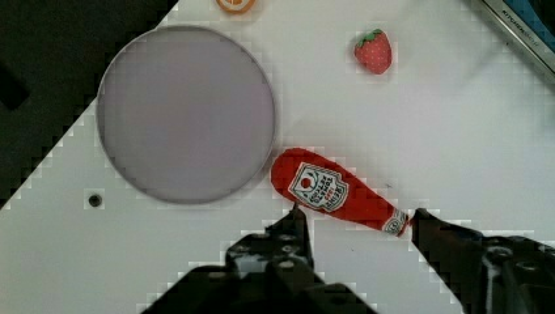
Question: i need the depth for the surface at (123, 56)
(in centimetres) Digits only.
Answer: 50.3

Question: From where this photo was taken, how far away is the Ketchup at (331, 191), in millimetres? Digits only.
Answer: 513

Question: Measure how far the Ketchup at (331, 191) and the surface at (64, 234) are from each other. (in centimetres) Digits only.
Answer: 36.2

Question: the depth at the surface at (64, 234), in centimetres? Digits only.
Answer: 54.5

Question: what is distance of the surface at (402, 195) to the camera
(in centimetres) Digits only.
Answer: 56.2

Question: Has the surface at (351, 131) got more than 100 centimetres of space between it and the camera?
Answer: no

